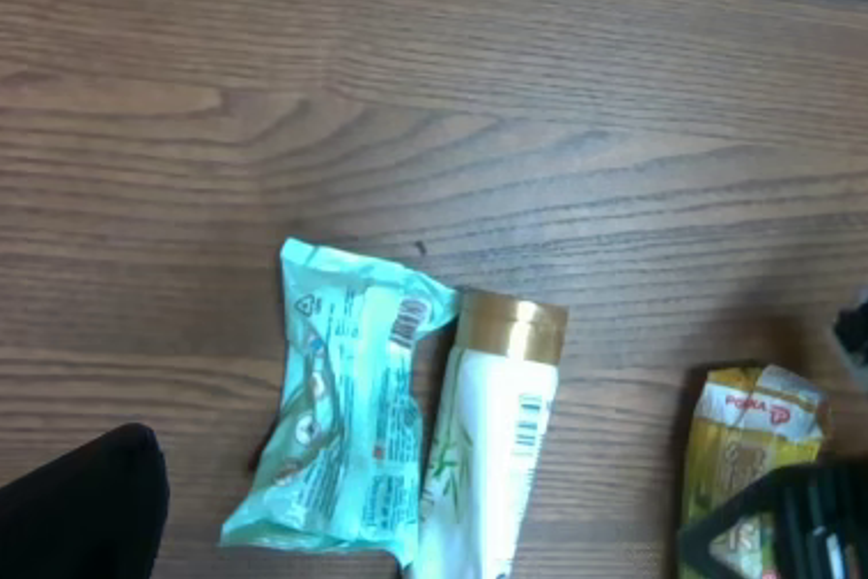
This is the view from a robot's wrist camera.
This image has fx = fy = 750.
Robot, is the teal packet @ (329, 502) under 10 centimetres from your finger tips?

No

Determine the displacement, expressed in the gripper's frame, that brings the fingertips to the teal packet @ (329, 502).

8.8 centimetres to the left, 17.1 centimetres down and 14.8 centimetres forward

